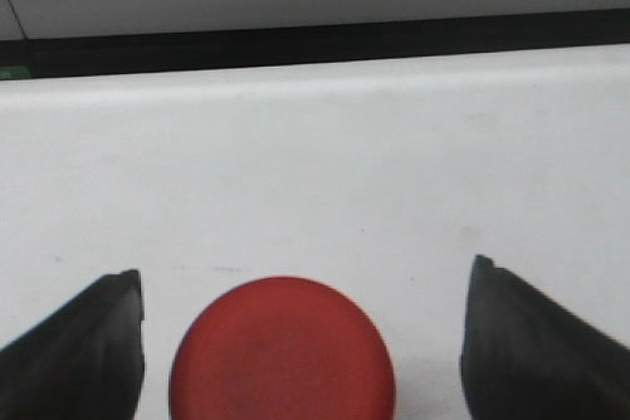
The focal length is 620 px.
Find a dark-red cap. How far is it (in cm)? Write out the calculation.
Position in the image: (281, 390)
Opposite edges: (170, 386), (394, 386)
Size in the image = 394 - 170 = 224 px
Physical size ~ 3.8 cm
Distance from the camera = focal length * physical size / size in the image = 620 * 3.8 / 224 = 10.5 cm
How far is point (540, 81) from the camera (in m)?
0.252
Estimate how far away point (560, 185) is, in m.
0.221
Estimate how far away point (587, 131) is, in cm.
23.6
